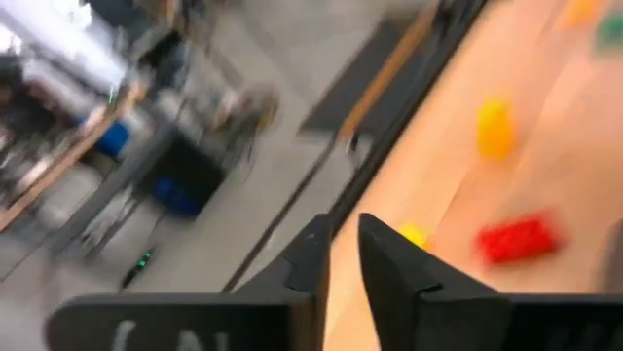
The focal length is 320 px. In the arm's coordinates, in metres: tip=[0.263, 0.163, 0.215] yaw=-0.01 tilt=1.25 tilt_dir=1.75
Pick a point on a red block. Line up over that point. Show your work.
Red block: pixel (522, 239)
Going straight down, the gripper lands: below the image
Error right in the image ~ 0.082 m
Error up in the image ~ 0.100 m
Image right, in the arm's axes = (cos(yaw), sin(yaw)) = (cos(-0.01), sin(-0.01)) = (1.000, -0.010)
Image up, in the arm's axes = (-sin(yaw), cos(yaw)) = (0.010, 1.000)
Move = error right * image right + error up * image up = 0.082 * (1.000, -0.010) + 0.100 * (0.010, 1.000) = (0.083, 0.099) m
Goal = tip + move = (0.263, 0.163) + (0.083, 0.099) = (0.346, 0.262) m
Distance to move = sqrt(0.083**2 + 0.099**2) = 0.129 m
Lined up before the move (within 0.02 m)? 0.129 >= 0.02, so no
